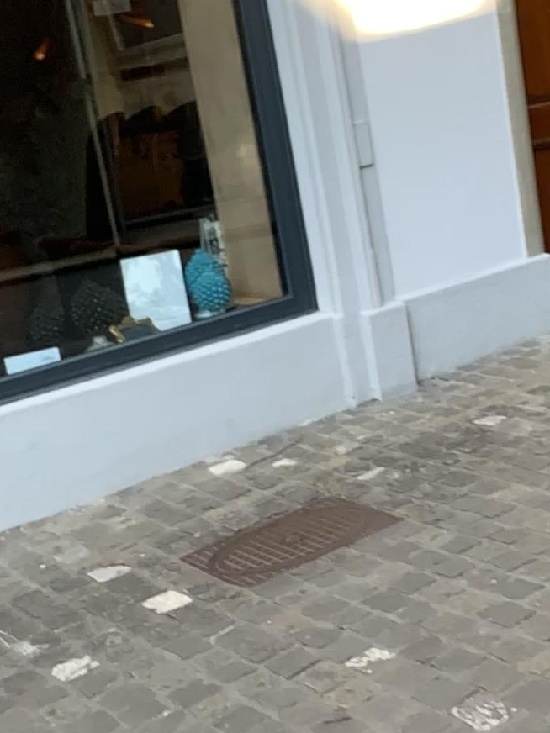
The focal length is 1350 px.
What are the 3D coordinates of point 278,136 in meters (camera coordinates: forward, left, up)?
(4.68, -0.01, 0.81)

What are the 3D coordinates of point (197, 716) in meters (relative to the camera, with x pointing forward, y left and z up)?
(2.75, 0.15, -0.70)

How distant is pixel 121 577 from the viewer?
3.52m

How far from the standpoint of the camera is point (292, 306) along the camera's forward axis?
4.75 metres

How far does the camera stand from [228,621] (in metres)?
3.16

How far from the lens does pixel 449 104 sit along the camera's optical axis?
4.86 m

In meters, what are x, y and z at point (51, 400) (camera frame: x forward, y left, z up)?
(4.19, 0.68, -0.10)

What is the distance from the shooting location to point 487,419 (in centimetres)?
421

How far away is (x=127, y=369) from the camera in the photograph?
14.2 feet

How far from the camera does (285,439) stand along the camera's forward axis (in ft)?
14.7

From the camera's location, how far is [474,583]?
3.11 m

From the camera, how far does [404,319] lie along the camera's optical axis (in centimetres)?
477
